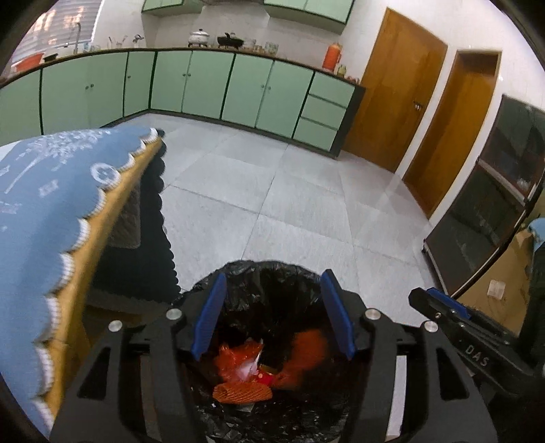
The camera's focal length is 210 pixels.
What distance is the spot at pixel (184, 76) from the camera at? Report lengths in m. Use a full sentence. The spot at pixel (184, 76) appears at a camera distance of 1.58 meters.
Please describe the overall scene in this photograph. The photograph shows a room with a pale tiled floor, green cabinets beneath a dark countertop, and brown doors along the far wall. A table with a blue, scallop-edged cover stands on the left, and an open black bag containing reddish-orange items lies in the foreground. Black gripper parts with blue tips extend into the view from the bottom.
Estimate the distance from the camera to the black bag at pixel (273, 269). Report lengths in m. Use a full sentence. The black bag at pixel (273, 269) appears at a camera distance of 0.38 meters.
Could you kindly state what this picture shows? The picture shows a black gripper with blue tips positioned over an open black bag in a room with green cabinets and a tiled floor.
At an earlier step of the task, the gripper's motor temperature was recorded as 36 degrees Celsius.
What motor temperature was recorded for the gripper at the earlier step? The recorded motor temperature was 36 degrees Celsius.
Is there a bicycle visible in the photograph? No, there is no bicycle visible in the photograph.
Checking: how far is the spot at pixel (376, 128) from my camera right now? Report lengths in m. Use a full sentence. The estimated depth of the spot at pixel (376, 128) from the camera is 2.10 meters.
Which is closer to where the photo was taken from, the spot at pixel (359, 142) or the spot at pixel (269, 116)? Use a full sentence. Of the spot at pixel (359, 142) and the spot at pixel (269, 116), the shallower in depth is the spot at pixel (269, 116).
